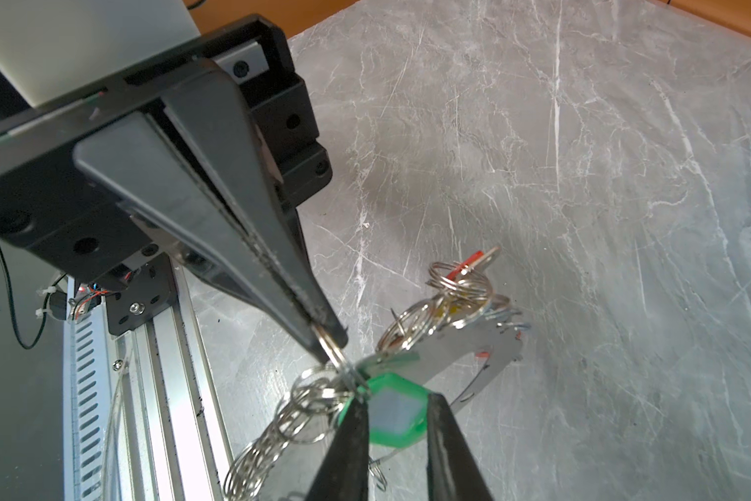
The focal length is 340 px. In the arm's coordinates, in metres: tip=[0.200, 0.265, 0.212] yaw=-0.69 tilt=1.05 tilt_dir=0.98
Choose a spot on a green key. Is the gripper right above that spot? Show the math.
Green key: at (396, 416)
Going straight down, the gripper lands at: (400, 414)
Gap right in the picture ≈ -0.002 m
Gap up in the picture ≈ -0.001 m
Picture right, in the arm's axes = (cos(yaw), sin(yaw)) = (cos(-0.69), sin(-0.69)) = (0.771, -0.637)
Picture up, in the arm's axes = (-sin(yaw), cos(yaw)) = (0.637, 0.771)
Move = gap right * picture right + gap up * picture up = -0.002 * (0.771, -0.637) + (-0.001) * (0.637, 0.771) = (-0.002, 0.001) m
Target = tip + move = (0.200, 0.265) + (-0.002, 0.001) = (0.198, 0.266) m
Length of the move = sqrt((-0.002)^2 + 0.001^2) = 0.002 m
Lined up (within 0.02 m)? 0.002 < 0.02, so yes
